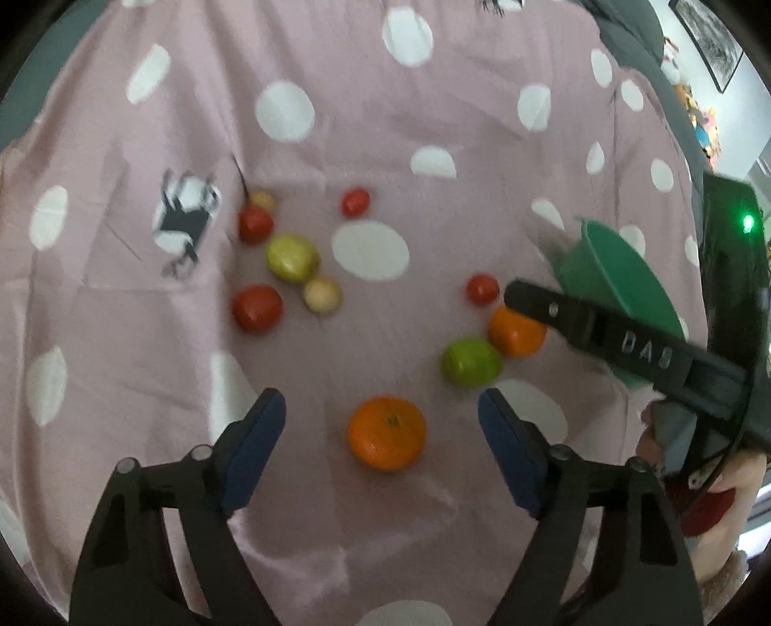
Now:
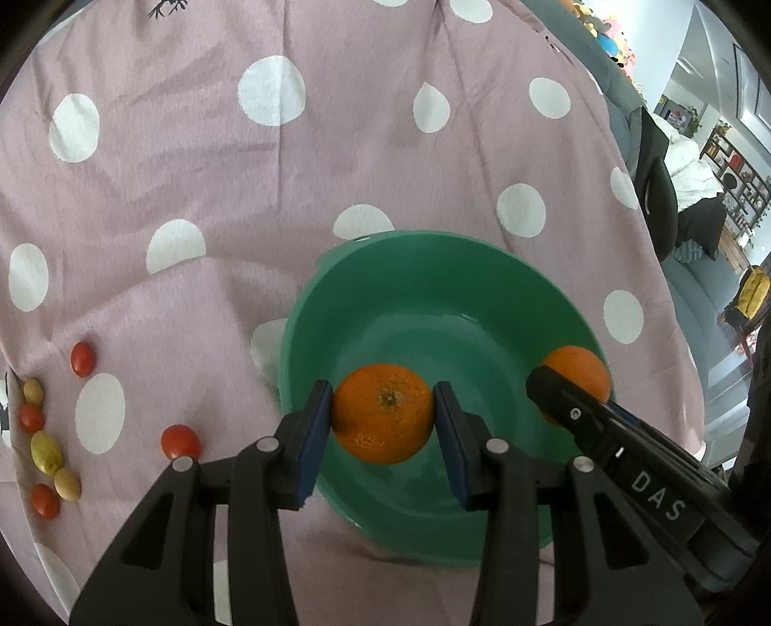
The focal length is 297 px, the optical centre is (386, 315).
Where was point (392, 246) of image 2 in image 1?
[599, 228]
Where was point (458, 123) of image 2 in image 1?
[608, 173]
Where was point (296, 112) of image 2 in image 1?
[541, 128]
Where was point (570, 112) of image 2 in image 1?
[671, 190]
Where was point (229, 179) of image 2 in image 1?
[490, 144]
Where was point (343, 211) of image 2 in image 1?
[537, 200]
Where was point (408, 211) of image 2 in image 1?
[571, 217]
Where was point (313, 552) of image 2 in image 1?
[572, 370]
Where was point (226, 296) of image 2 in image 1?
[508, 213]
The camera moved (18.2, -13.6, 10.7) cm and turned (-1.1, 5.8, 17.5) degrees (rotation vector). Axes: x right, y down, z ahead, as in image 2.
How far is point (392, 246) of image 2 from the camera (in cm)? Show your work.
Match in image 1: (599, 228)
Lens distortion: too large to triangulate
Depth by eye: about 19.4 cm
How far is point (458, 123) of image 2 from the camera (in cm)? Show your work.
Match in image 1: (608, 173)
Lens distortion: too large to triangulate
Depth by eye: about 31.4 cm
